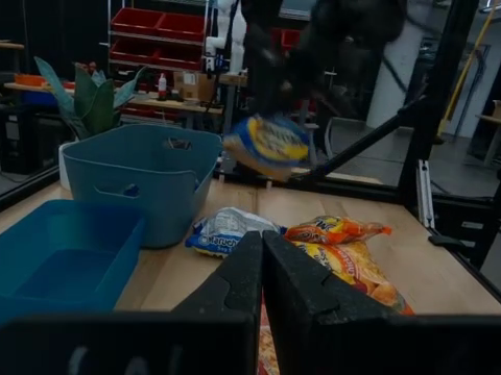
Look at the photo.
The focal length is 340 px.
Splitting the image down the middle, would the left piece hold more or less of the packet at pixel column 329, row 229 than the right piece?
less

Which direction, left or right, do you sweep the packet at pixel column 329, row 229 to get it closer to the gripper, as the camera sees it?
left

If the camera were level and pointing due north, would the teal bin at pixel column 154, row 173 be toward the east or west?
west

